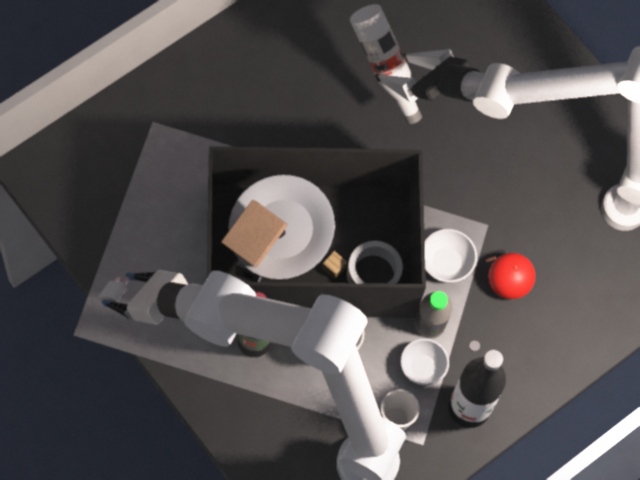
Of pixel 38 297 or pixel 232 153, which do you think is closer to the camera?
pixel 232 153

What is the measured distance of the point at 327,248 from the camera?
3.494 m

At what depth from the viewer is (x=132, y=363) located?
4.254m

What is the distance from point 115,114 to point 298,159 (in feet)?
1.269

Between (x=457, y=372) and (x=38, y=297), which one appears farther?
(x=38, y=297)

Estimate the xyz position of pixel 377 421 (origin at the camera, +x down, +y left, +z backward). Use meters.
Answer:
(0.298, -0.094, -3.251)

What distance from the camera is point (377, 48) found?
3526 millimetres

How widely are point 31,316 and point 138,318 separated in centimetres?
110.7

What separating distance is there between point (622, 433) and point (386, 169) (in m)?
0.810

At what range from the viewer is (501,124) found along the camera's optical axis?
375.1 cm

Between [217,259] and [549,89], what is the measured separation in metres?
0.723

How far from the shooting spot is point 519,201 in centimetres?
369.8

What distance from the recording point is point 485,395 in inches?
132.18

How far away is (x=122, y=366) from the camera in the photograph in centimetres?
425.0

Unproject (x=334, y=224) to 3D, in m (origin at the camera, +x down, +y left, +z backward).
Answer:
(-0.029, -0.027, -3.656)

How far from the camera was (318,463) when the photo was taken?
350.0cm

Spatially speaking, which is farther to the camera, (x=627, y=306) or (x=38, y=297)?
(x=38, y=297)
